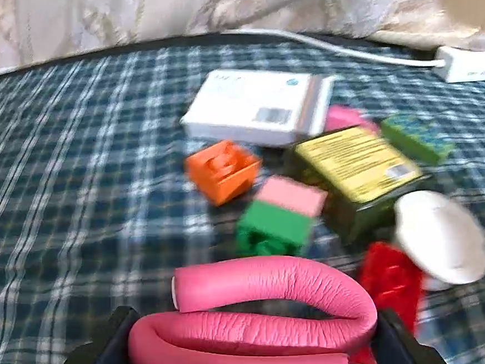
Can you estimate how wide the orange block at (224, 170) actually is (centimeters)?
It measures about 4.0 cm.

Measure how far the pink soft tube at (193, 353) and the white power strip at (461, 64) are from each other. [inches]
18.9 in

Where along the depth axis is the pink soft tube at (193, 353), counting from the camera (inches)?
I'd estimate 3.5 in.

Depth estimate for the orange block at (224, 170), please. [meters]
Maybe 0.204 m.

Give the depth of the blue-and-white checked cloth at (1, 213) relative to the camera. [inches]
7.8 in or so.

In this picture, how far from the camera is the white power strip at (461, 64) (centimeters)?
Somewhere near 37.2 cm.

